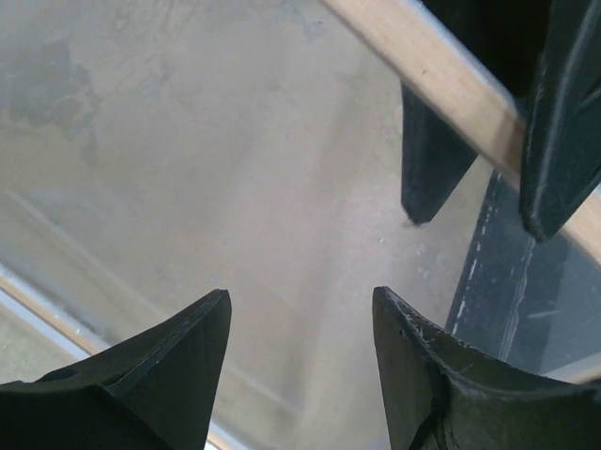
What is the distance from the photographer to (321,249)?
0.386m

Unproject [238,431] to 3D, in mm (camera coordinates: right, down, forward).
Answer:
(-52, 177, 344)

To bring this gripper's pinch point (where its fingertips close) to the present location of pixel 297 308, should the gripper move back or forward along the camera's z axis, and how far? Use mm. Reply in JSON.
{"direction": "forward", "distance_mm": 224}

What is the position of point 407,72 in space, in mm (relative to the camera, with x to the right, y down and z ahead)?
(31, -45, 116)

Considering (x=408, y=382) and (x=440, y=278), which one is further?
(x=440, y=278)

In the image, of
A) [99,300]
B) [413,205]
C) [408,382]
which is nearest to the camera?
[408,382]

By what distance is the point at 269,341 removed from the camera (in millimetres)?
362

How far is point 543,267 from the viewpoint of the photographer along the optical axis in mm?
433

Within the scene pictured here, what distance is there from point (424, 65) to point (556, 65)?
34 millimetres

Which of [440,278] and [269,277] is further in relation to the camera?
[440,278]

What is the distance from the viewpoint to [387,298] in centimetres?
12.8

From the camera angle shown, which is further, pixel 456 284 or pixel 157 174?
pixel 456 284

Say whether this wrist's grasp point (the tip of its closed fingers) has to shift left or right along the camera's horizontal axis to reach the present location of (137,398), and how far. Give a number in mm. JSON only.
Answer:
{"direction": "left", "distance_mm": 29}

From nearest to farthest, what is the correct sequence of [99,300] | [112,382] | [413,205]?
1. [112,382]
2. [413,205]
3. [99,300]

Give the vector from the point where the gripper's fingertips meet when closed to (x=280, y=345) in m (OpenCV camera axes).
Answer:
(-0.018, 0.082, 0.215)

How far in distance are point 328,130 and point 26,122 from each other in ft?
0.859

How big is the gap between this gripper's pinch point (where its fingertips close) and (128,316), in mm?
243

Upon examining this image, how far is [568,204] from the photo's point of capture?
107 mm

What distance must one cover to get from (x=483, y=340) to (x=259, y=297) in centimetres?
23.6

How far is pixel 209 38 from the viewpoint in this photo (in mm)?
392

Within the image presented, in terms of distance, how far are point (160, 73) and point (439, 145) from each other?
311 millimetres

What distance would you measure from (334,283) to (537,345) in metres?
0.237

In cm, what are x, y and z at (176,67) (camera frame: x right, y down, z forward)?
(-11.5, -14.6, 38.0)

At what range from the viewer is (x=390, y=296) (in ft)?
0.423

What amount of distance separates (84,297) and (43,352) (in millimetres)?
49

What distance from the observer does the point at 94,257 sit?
0.340 m

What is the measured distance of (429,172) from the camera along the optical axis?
0.145 meters
